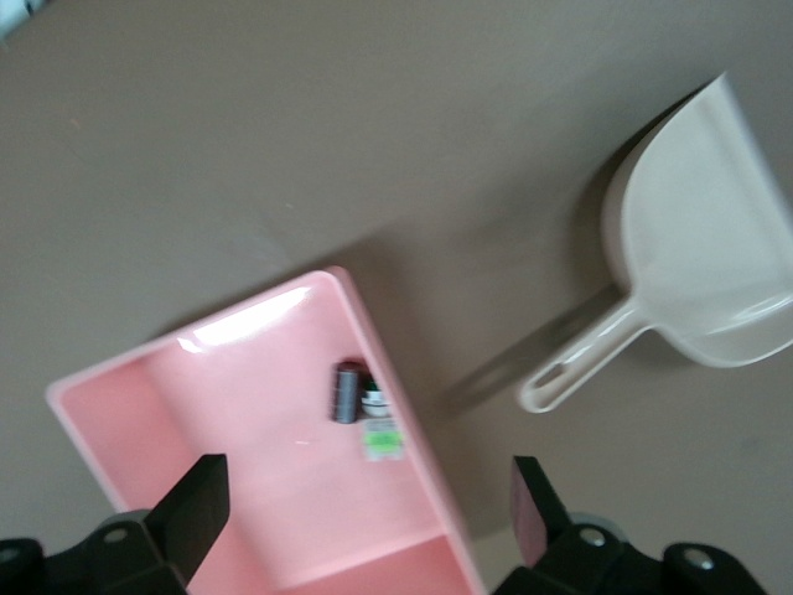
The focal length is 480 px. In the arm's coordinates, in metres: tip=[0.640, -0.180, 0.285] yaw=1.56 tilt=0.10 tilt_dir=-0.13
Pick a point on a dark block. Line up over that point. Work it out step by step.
Dark block: pixel (345, 393)
Where the gripper would land: (393, 311)
Error right in the picture ≈ -0.043 m
Error up in the picture ≈ -0.067 m
Picture right, in the arm's axes = (cos(yaw), sin(yaw)) = (cos(1.56), sin(1.56)) = (0.011, 1.000)
Picture up, in the arm's axes = (-sin(yaw), cos(yaw)) = (-1.000, 0.011)
Move = error right × picture right + error up × picture up = -0.043 × (0.011, 1.000) + (-0.067) × (-1.000, 0.011) = (0.067, -0.044) m
Target = tip + move = (0.640, -0.180) + (0.067, -0.044) = (0.707, -0.224) m
Distance to move = √(0.067² + (-0.044)²) = 0.080 m
Lined up before the move (within 0.02 m)? 0.080 ≥ 0.02, so no
